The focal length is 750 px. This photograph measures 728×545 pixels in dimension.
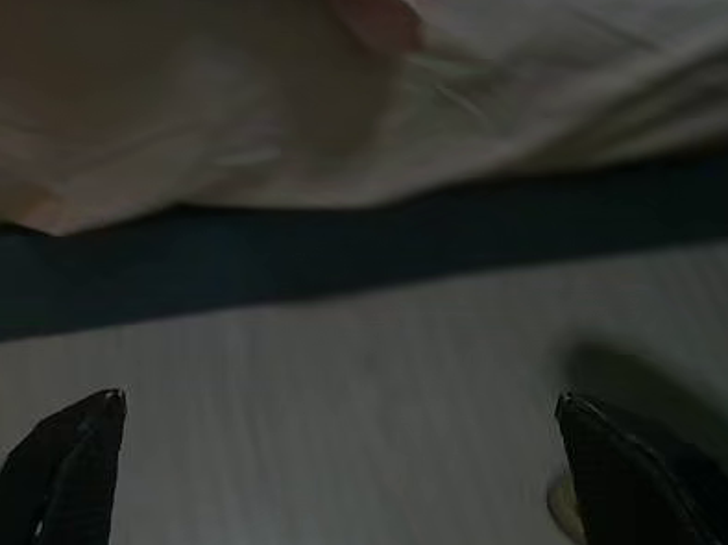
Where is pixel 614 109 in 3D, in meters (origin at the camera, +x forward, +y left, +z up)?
(0.750, -0.236, 0.154)

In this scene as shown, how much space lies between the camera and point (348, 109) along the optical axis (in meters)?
0.67

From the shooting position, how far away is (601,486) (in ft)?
0.34

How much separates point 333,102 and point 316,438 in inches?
14.96

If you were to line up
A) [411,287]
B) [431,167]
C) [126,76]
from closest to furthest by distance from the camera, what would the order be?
[126,76], [431,167], [411,287]

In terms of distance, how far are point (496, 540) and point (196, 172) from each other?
49.4 centimetres

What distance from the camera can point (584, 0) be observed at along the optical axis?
2.230ft

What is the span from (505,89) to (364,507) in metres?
0.44

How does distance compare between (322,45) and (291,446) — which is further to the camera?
(291,446)

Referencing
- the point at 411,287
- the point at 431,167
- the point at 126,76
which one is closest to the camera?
the point at 126,76

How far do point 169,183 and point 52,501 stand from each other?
2.051 ft

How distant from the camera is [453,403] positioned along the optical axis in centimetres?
89.4

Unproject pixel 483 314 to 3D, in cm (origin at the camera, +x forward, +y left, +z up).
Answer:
(97.0, -14.9, -5.5)

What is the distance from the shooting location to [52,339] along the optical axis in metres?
0.86

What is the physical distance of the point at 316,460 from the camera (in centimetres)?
81.5

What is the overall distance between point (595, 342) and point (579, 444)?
903mm

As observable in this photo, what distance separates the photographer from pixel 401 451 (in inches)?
33.22

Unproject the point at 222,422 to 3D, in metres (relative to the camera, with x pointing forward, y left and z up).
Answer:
(0.821, 0.159, -0.168)

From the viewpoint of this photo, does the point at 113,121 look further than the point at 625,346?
No

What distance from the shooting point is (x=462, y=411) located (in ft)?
2.92

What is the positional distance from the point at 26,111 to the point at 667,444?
0.59m

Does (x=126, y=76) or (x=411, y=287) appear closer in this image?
(x=126, y=76)

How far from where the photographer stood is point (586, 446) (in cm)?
10.9
